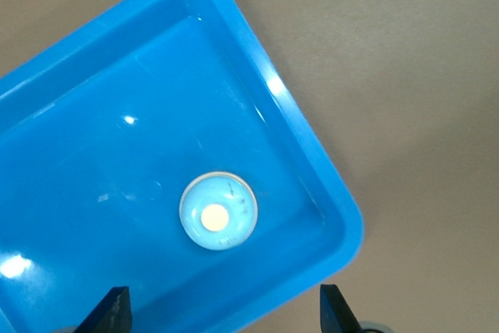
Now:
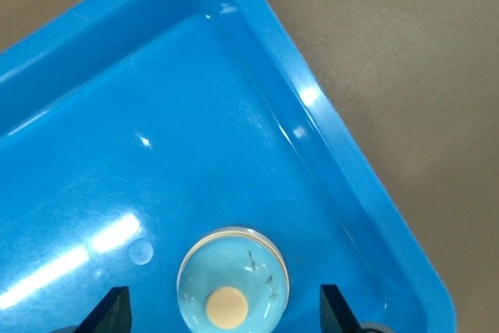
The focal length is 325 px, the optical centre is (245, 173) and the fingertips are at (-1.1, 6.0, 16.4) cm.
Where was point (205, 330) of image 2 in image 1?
[200, 235]
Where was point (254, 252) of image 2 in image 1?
[232, 184]
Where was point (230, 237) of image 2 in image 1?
[215, 176]
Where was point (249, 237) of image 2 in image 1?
[229, 176]
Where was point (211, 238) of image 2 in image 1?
[202, 177]
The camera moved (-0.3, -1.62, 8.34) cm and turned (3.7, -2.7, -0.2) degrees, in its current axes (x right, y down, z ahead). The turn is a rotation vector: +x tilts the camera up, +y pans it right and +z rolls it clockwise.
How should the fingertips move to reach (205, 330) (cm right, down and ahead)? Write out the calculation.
Same point in image 1: (200, 235)
Lens distortion: small
Without the rotation = (200, 235) rotated by (-3.7, 2.7, 0.2) degrees = (215, 257)
Disparity in y = 257 - 330 = -73 px
Pixels from centre = 257 - 173 = 84 px
Depth = (focal length * move down - pixels from centre * move ahead) / disparity = (325 * (-1.62) - 84 * 8.34) / (-73) = (-526.5 - 700.56) / (-73) = -1227.06 / (-73) = 16.8 cm
Right of the camera = (x - centre x) * depth / focal length = (205 - 245) * 16.8 / 325 = -2.1 cm
Down from the camera = (y - centre y) * depth / focal length = (330 - 173) * 16.8 / 325 = 8.1 cm
From the fingertips = (right, down, depth) - fingertips = (-2.1, 8.1, 16.8) - (-1.1, 6.0, 16.4) = (-1.0, 2.1, 0.4) cm
If I closed now, would that point be between the fingertips? no
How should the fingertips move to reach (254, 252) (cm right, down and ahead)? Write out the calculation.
Same point in image 1: (232, 184)
Lens distortion: small
Without the rotation = (232, 184) rotated by (-3.7, 2.7, 0.2) degrees = (247, 205)
Disparity in y = 205 - 252 = -47 px
Pixels from centre = 205 - 173 = 32 px
Depth = (focal length * move down - pixels from centre * move ahead) / disparity = (325 * (-1.62) - 32 * 8.34) / (-47) = (-526.5 - 266.88) / (-47) = -793.38 / (-47) = 16.9 cm
Right of the camera = (x - centre x) * depth / focal length = (254 - 245) * 16.9 / 325 = 0.5 cm
Down from the camera = (y - centre y) * depth / focal length = (252 - 173) * 16.9 / 325 = 4.1 cm
From the fingertips = (right, down, depth) - fingertips = (0.5, 4.1, 16.9) - (-1.1, 6.0, 16.4) = (1.6, -1.9, 0.5) cm
If I closed now, would that point be between the fingertips? maybe
